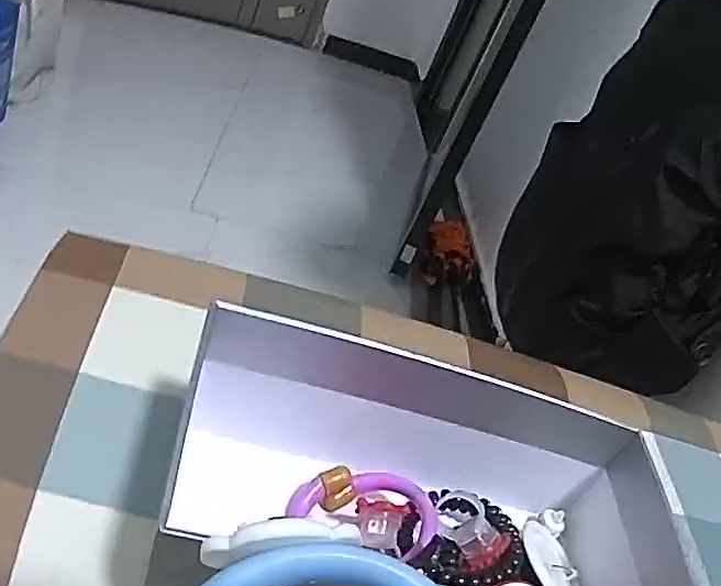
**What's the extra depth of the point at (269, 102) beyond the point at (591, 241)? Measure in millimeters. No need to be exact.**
roughly 1206 millimetres

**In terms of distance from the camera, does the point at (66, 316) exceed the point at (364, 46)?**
no

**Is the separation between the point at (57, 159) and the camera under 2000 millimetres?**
yes

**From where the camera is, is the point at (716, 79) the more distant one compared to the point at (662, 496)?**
yes

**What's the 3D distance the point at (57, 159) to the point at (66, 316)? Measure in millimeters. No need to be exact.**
roughly 1068 millimetres

